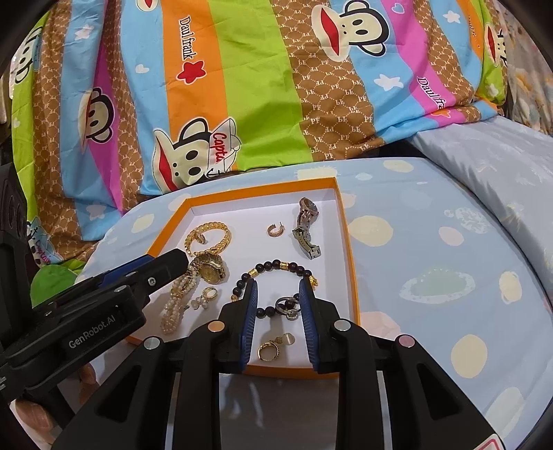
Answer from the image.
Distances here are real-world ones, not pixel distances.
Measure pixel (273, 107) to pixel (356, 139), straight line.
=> Around 6.7 inches, point to point.
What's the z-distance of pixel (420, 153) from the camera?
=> It's 12.4 inches away.
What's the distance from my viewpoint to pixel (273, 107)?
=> Maybe 14.5 inches.
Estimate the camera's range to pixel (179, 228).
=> About 10.4 inches.
